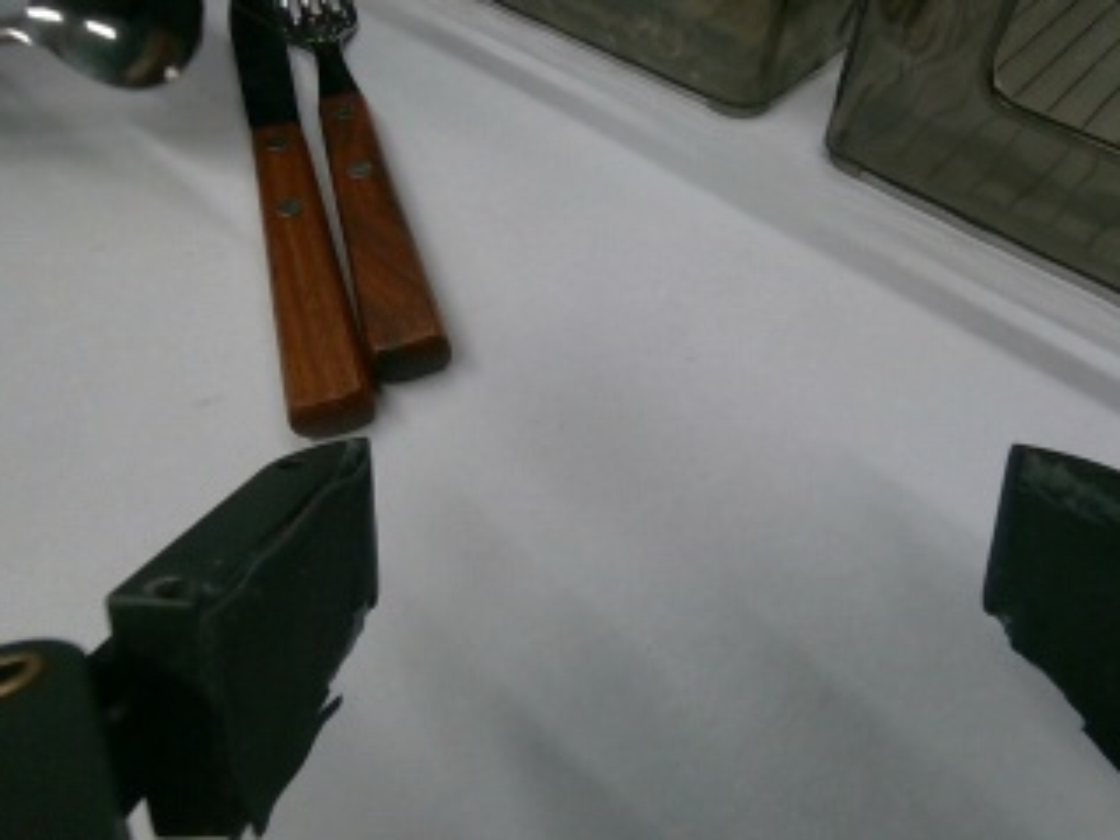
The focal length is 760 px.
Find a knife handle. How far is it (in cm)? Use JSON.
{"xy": [323, 358], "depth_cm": 14.7}
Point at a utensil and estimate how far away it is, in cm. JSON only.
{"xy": [127, 43], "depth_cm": 18.3}
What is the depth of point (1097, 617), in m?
0.071
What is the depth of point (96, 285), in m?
0.174
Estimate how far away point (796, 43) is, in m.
0.207
